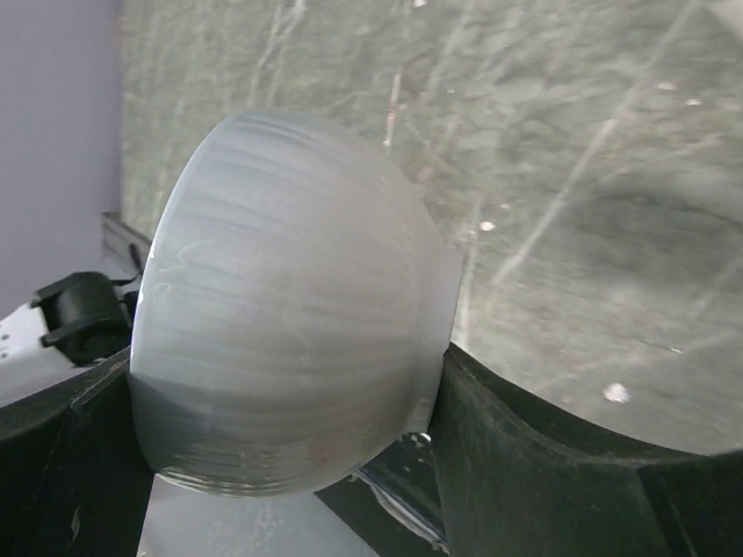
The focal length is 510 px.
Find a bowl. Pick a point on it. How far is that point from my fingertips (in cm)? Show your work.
Where the fingertips would meet: pixel (298, 339), depth ≈ 14.9 cm
Bowl: pixel (281, 335), depth ≈ 10.4 cm
Ahead = object depth - fingertip depth = 10.4 - 14.9 = -4.5 cm
Right of the fingertips ≈ -0.2 cm
Down from the fingertips ≈ -0.6 cm
Total distance = √(ahead² + right² + down²) = √((-4.5)² + (-0.2)² + (-0.6)²) = 4.5 cm
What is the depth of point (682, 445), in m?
0.22
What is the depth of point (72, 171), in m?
0.74
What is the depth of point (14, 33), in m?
0.65
